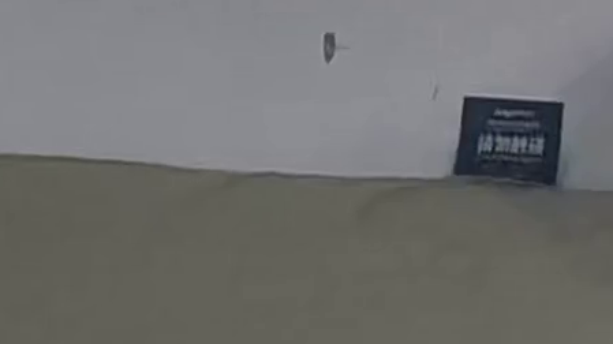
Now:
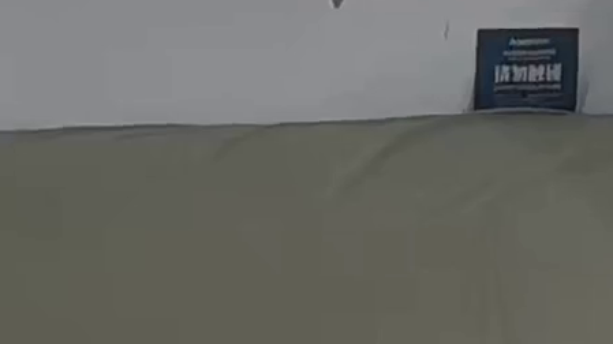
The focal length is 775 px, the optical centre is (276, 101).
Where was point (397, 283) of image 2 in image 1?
[379, 328]
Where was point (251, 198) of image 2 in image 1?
[232, 238]
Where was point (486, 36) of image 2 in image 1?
[472, 104]
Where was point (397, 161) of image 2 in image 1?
[379, 216]
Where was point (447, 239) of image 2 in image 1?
[428, 291]
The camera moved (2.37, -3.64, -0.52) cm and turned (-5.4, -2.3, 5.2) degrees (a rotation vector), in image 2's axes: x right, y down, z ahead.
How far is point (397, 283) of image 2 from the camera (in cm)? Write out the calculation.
Match in image 1: (379, 328)
Lens distortion: too large to triangulate
Depth ≈ 67.6 cm
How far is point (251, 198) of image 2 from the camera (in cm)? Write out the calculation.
Match in image 1: (232, 238)
Lens distortion: small
Corrected for the turn = (232, 238) rotated by (5.4, 2.3, -5.2) degrees = (273, 166)
Shift in y = 166 - 198 = -32 px
Pixels from centre = 166 - 101 = 65 px
Depth = (focal length * move down - pixels from centre * move ahead) / shift = (775 * (-3.64) - 65 * (-0.52)) / (-32) = (-2821 - (-33.8)) / (-32) = -2787.2 / (-32) = 87.1 cm
